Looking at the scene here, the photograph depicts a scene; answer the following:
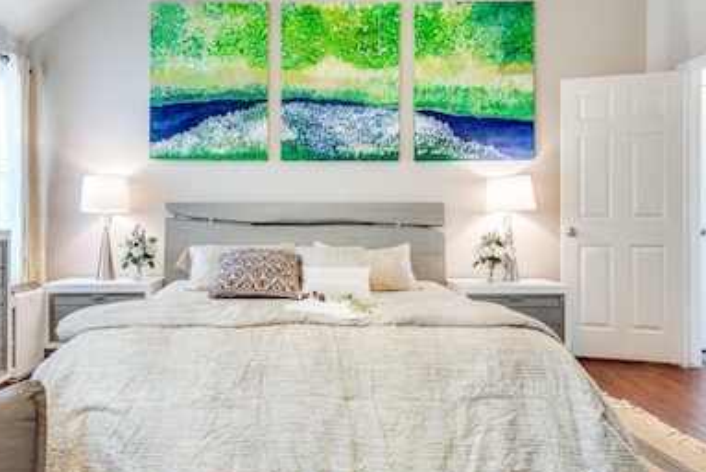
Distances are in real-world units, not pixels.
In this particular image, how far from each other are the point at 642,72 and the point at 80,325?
4.34 m

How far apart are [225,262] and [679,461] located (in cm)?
246

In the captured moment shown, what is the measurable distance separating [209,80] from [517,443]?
10.6ft

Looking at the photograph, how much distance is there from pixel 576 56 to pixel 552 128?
1.96 feet

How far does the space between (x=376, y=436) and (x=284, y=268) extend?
145cm

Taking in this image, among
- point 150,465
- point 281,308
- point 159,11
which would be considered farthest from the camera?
point 159,11

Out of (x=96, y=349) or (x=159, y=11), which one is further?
(x=159, y=11)

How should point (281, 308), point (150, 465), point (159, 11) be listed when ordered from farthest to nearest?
1. point (159, 11)
2. point (281, 308)
3. point (150, 465)

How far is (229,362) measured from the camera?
78.4 inches

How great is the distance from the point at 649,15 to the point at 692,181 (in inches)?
53.3

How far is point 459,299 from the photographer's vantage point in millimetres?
2868

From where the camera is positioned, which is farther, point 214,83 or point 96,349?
point 214,83

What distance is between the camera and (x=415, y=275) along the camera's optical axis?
161 inches

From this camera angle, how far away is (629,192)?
4030 mm

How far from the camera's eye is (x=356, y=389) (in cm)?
201

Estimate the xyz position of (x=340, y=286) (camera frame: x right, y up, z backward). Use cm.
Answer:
(-9, -29, -309)

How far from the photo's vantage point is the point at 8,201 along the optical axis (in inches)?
137

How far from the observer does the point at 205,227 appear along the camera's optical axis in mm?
3934

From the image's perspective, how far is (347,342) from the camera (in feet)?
6.95

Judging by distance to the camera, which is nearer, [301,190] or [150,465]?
[150,465]

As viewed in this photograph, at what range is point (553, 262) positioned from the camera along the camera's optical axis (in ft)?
14.1

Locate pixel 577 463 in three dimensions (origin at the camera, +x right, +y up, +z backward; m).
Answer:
(0.79, -0.81, -2.02)

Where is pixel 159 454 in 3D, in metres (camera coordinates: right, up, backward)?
(-0.71, -0.79, -1.87)
